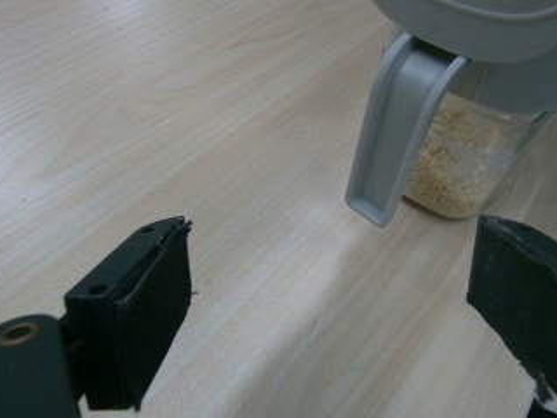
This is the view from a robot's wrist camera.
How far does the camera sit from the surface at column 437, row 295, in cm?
about 16.2 cm
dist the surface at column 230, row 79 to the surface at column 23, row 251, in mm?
about 161 mm
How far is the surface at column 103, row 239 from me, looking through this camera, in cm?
about 18.4 cm
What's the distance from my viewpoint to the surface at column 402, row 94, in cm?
about 12.1 cm
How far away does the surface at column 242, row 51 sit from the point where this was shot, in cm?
about 28.5 cm
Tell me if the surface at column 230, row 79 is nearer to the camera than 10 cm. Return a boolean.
false
